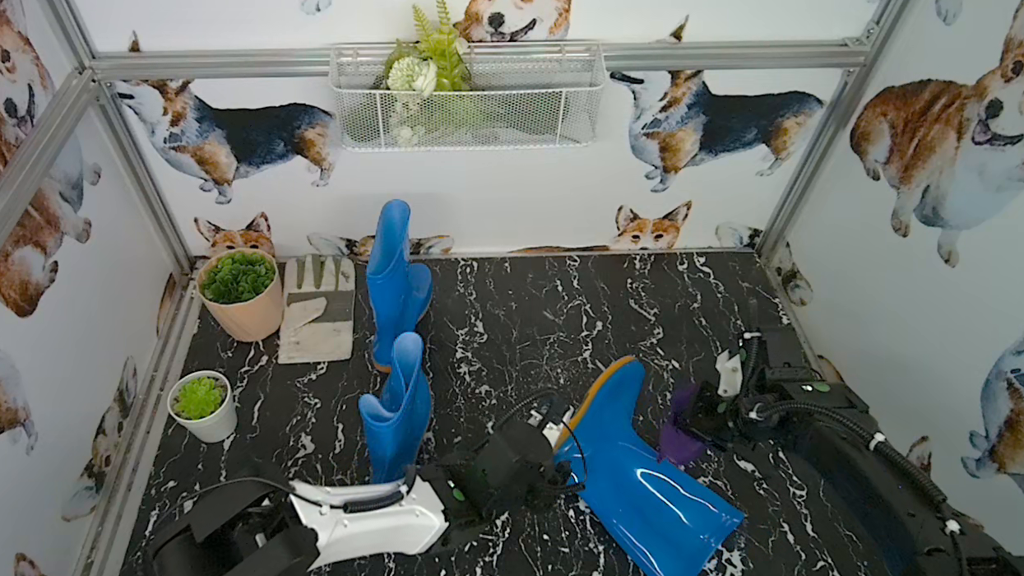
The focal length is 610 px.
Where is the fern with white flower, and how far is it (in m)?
(433, 59), 0.835 m
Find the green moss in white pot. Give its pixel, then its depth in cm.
(200, 397), 91.0 cm
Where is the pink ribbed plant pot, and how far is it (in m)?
(241, 290), 1.043 m
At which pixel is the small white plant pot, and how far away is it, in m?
(201, 400), 0.913 m
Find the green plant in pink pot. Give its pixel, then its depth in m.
(229, 278), 1.040 m
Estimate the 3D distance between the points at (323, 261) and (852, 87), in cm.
96.8
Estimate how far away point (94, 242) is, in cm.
94.8
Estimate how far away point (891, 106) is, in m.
0.94
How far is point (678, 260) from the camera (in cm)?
123.7
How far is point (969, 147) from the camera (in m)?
0.81
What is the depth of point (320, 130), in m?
1.06
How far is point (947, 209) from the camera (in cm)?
85.0
